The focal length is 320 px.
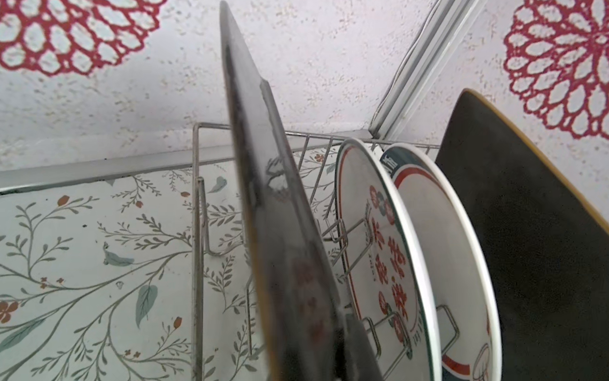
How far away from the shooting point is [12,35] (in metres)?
0.264

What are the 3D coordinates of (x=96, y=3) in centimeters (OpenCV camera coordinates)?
(-17.4, -14.8, 27.1)

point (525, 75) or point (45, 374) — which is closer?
point (45, 374)

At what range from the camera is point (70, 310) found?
10.68 inches

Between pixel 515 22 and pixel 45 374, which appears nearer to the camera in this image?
pixel 45 374

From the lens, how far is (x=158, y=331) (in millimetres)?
281

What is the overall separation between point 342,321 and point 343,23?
1.268 ft

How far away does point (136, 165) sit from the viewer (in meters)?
0.373

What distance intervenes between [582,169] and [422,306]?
34.9 cm

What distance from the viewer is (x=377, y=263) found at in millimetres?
290

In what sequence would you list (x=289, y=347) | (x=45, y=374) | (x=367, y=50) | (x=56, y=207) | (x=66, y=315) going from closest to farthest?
(x=289, y=347), (x=45, y=374), (x=66, y=315), (x=56, y=207), (x=367, y=50)

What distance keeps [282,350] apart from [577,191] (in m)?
0.201

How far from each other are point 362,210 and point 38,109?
318mm

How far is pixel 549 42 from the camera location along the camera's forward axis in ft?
1.196

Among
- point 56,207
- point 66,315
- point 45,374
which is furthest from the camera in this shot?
point 56,207

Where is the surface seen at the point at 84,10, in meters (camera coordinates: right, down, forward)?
(-0.184, -0.142, 0.271)

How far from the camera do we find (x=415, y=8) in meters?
0.432

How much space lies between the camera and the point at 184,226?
340 millimetres

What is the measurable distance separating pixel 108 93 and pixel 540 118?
50.8cm

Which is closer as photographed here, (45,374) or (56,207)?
(45,374)

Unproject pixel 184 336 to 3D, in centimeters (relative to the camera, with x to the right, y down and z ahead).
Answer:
(-9.6, 11.0, 28.4)

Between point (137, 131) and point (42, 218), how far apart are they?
0.406ft

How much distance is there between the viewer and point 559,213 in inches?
7.77
